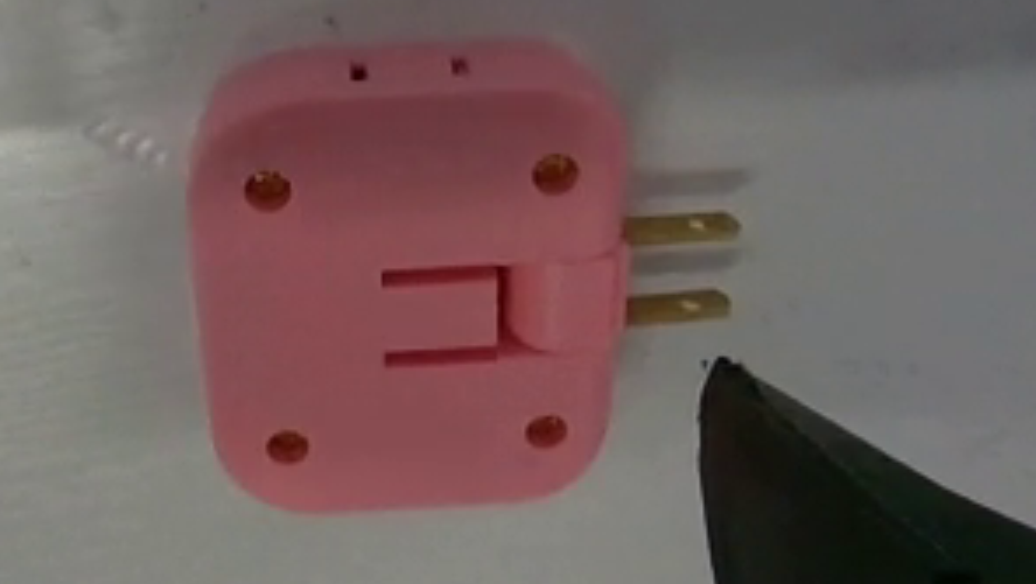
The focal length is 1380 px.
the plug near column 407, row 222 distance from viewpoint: 17.4 cm
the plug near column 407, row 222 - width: 5.7 cm
